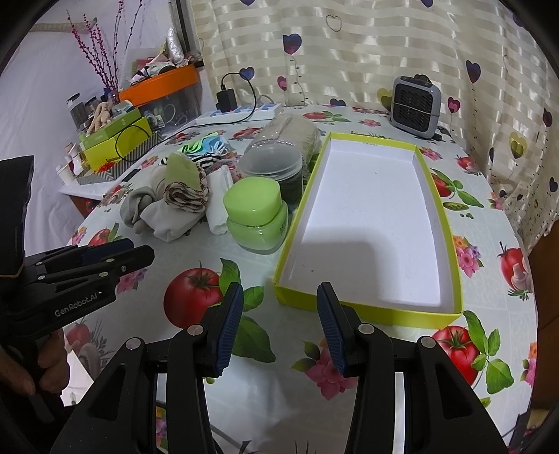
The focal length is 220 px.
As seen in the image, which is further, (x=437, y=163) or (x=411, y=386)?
(x=437, y=163)

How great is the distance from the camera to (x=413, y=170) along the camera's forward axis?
11.02 inches

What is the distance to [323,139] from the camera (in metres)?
0.37

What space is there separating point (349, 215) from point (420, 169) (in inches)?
5.96

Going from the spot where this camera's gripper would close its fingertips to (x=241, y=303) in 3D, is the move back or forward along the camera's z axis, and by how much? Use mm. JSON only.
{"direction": "back", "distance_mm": 20}

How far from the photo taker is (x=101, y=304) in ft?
0.31

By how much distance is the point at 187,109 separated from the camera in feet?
2.08

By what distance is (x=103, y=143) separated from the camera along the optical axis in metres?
0.44

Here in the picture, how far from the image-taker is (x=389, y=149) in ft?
0.97

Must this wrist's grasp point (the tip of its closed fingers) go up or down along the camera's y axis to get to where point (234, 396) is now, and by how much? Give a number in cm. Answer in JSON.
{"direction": "down", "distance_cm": 8.5}

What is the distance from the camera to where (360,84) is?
453 mm

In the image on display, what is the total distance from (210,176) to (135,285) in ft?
0.56

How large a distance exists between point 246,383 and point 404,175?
325 millimetres

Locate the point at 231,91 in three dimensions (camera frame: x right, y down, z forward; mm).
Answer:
(-133, -408, 505)

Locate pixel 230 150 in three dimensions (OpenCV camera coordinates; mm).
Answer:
(-93, -164, 391)

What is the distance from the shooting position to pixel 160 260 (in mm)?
226

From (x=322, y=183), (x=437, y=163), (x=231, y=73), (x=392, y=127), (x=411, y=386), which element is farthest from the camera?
(x=231, y=73)

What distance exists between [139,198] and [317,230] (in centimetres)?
23.7

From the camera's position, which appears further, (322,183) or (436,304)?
(322,183)

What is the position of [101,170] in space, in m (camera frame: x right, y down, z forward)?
(-0.566, -0.203, 0.490)

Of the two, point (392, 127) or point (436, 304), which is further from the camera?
point (392, 127)

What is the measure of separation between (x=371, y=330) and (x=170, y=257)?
224 millimetres

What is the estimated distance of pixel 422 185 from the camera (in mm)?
242

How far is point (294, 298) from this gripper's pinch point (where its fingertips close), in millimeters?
32

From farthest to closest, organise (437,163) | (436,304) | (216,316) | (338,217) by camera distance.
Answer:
(437,163), (338,217), (436,304), (216,316)

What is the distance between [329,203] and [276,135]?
11.0 centimetres

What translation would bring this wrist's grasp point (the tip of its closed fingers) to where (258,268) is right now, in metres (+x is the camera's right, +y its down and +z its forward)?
(-0.020, -0.004, 0.074)
